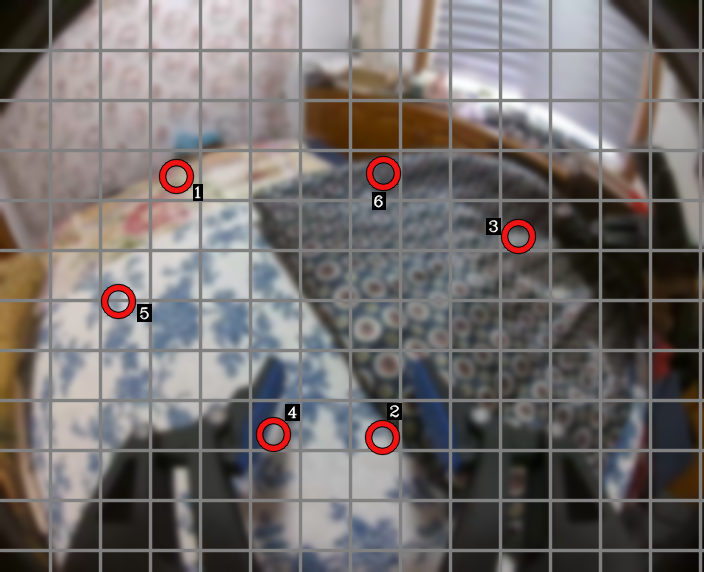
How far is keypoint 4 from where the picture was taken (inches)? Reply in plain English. I'd say 5 inches.
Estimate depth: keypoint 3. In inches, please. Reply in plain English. It's roughly 9 inches from the lens.
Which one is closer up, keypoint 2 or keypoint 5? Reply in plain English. Looks like keypoint 2.
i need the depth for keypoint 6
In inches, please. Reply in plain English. That's 10 inches.
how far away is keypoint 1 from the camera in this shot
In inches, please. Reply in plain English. Close to 36 inches.
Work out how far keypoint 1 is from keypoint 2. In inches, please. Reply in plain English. That's roughly 49 inches.
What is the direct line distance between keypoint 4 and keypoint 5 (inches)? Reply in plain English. My estimate is 7 inches.
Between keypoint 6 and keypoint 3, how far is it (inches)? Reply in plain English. About 6 inches.
